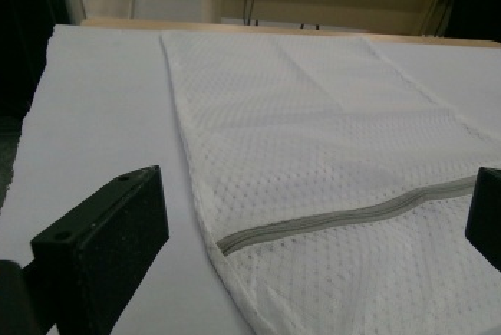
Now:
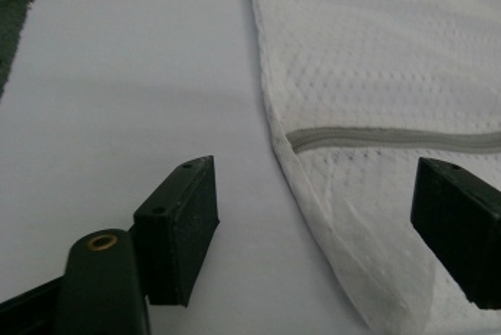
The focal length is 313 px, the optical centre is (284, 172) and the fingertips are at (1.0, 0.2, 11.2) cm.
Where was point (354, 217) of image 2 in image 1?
[273, 299]
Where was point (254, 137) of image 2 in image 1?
[193, 251]
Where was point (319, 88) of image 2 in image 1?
[241, 198]
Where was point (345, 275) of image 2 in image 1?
out of view
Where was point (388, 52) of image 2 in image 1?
[294, 157]
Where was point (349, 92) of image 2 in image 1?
[266, 196]
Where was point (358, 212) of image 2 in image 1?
[277, 293]
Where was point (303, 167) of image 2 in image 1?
[232, 266]
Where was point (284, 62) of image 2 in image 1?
[211, 185]
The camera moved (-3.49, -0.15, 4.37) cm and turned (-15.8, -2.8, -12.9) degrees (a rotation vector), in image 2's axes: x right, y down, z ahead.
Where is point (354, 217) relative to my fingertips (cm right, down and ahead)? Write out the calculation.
Match in image 1: (273, 299)
Lens distortion: small
Without the rotation = (273, 299) rotated by (15.8, 2.8, 12.9) degrees = (272, 203)
Disparity in x = 272 − 354 = -82 px
Pixels from centre = 272 − 284 = -12 px
Depth = (focal length × move right − pixels from centre × move ahead) / disparity = (313 × (-3.49) − (-12) × 4.37) / (-82) = (-1092.37 − (-52.44)) / (-82) = -1039.93 / (-82) = 12.7 cm
Right of the camera = (x − centre x) × depth / focal length = (354 − 284) × 12.7 / 313 = 2.8 cm
Down from the camera = (y − centre y) × depth / focal length = (217 − 172) × 12.7 / 313 = 1.8 cm
Offset = (right, down, depth) − fingertips = (2.8, 1.8, 12.7) − (1.0, 0.2, 11.2) = (1.8, 1.6, 1.5) cm
Would the fingertips close on that exact spot? no
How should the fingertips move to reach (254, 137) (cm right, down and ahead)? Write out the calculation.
Match in image 1: (193, 251)
Lens distortion: small
Without the rotation = (193, 251) rotated by (15.8, 2.8, 12.9) degrees = (206, 144)
Disparity in x = 206 − 254 = -48 px
Pixels from centre = 206 − 284 = -78 px
Depth = (focal length × move right − pixels from centre × move ahead) / disparity = (313 × (-3.49) − (-78) × 4.37) / (-48) = (-1092.37 − (-340.86)) / (-48) = -751.51 / (-48) = 15.7 cm
Right of the camera = (x − centre x) × depth / focal length = (254 − 284) × 15.7 / 313 = -1.5 cm
Down from the camera = (y − centre y) × depth / focal length = (137 − 172) × 15.7 / 313 = -1.8 cm
Offset = (right, down, depth) − fingertips = (-1.5, -1.8, 15.7) − (1.0, 0.2, 11.2) = (-2.5, -2.0, 4.5) cm
Would the fingertips close on that exact spot? no
